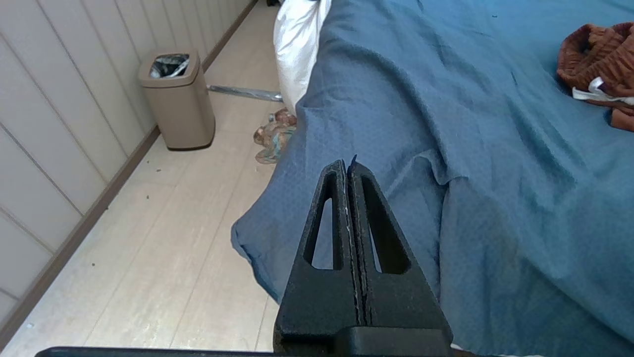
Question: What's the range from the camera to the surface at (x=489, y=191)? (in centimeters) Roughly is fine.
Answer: approximately 31 centimeters

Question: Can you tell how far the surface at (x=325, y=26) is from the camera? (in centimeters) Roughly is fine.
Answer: approximately 63 centimeters

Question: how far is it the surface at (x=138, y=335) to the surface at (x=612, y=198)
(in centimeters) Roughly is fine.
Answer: approximately 92 centimeters

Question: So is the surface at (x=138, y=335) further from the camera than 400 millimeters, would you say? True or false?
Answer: true

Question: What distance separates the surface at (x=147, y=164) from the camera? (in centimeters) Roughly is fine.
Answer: approximately 110 centimeters

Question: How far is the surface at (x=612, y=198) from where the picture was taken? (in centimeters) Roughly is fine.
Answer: approximately 32 centimeters

